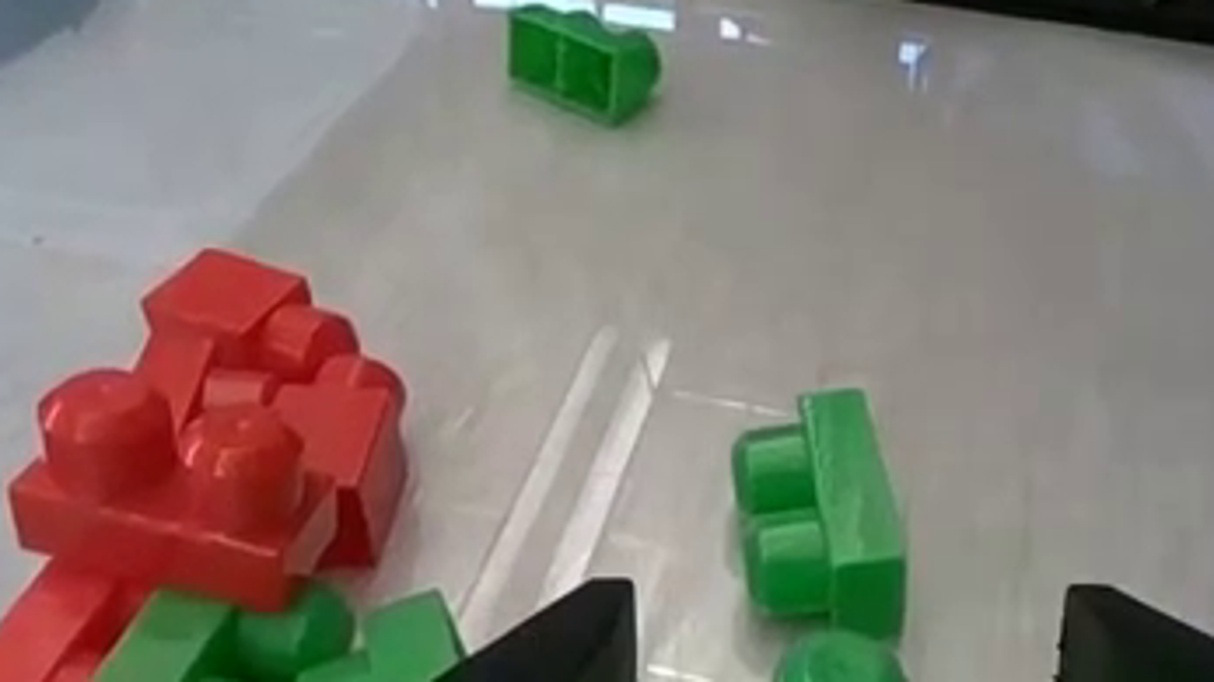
Can you estimate how wide the two-stud green block at 589,64 actually is? Reply in plain English. -> Just about 3.9 centimetres.
The two-stud green block at 589,64 — real length? Reply in plain English. -> It measures roughly 6.7 centimetres.
